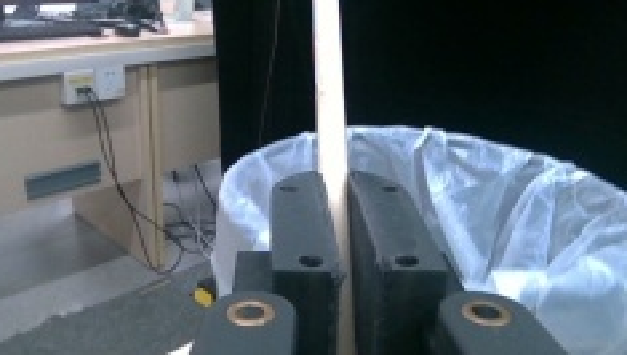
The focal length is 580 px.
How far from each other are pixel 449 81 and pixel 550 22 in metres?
0.26

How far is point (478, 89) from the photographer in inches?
50.20

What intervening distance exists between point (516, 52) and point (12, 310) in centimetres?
147.8

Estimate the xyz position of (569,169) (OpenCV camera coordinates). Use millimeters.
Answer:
(164, -5, 383)

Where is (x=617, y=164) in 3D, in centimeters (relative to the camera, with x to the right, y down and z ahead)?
(56.1, -2.4, 110.9)

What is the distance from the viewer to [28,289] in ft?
5.58

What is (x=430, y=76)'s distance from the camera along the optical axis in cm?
135.5

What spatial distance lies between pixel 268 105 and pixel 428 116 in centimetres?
41.4

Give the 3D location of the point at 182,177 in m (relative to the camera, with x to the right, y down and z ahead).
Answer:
(-0.575, 0.001, 2.506)

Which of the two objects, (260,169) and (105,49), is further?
(105,49)

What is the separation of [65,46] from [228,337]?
158.0cm

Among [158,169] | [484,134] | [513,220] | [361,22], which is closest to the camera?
[513,220]

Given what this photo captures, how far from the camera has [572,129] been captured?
3.787 feet

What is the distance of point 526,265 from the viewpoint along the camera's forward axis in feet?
1.25

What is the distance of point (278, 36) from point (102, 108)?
20.58 inches

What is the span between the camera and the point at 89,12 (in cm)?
188.3

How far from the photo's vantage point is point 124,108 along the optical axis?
62.97 inches

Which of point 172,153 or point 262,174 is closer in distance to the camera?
point 262,174

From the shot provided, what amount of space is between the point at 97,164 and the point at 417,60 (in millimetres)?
909

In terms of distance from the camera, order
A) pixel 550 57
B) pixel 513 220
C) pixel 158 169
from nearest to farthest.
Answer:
pixel 513 220, pixel 550 57, pixel 158 169

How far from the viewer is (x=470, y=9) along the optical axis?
1238 mm

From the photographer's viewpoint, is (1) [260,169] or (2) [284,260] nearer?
(2) [284,260]

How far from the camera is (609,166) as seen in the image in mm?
1120
